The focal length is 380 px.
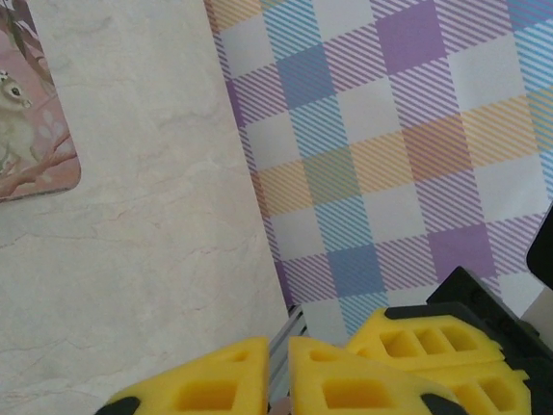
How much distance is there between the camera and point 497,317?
14.6 centimetres

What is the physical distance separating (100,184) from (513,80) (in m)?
0.567

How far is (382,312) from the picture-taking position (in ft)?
0.424

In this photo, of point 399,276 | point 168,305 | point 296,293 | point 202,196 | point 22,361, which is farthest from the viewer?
point 296,293

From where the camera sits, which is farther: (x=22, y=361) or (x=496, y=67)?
(x=496, y=67)

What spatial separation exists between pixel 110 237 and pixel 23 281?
0.292 ft

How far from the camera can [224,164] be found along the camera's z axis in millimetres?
577

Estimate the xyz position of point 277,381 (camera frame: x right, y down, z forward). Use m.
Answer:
(0.002, 0.266, 0.571)

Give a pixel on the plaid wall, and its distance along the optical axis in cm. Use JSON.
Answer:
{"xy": [407, 125], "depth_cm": 60.7}

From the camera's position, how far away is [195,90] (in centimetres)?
54.5

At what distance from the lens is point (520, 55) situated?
21.17 inches

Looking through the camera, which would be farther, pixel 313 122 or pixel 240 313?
pixel 313 122

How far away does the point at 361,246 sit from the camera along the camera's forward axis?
664 millimetres

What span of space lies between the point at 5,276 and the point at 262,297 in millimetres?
382

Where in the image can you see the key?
[282,356]

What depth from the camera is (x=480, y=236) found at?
0.593m

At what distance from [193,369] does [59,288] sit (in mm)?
273

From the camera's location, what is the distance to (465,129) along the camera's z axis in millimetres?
577

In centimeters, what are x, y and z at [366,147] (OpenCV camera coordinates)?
(15.1, -10.0, 63.5)
